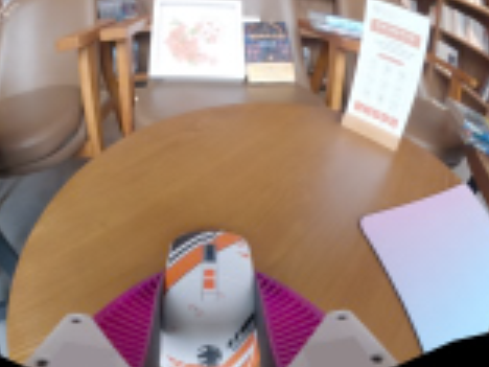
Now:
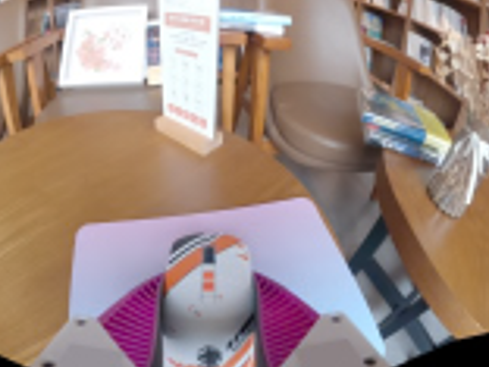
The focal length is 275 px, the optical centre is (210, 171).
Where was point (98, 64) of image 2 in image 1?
[192, 56]
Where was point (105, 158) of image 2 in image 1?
[319, 150]
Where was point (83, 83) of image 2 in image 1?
[176, 74]
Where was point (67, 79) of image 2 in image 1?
[158, 70]
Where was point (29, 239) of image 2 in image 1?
[307, 241]
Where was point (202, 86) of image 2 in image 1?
[401, 90]
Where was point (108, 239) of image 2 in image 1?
[386, 226]
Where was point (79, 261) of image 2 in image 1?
[379, 250]
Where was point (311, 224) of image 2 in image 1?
[474, 202]
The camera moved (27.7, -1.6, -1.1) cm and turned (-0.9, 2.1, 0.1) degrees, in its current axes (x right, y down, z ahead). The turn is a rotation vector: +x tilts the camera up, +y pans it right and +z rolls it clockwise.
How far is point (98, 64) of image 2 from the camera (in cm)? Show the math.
Same point in image 1: (192, 56)
Lens distortion: too large to triangulate
Depth ≈ 78.5 cm
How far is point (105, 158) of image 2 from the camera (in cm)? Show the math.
Same point in image 1: (319, 150)
Lens distortion: too large to triangulate
Depth ≈ 35.9 cm
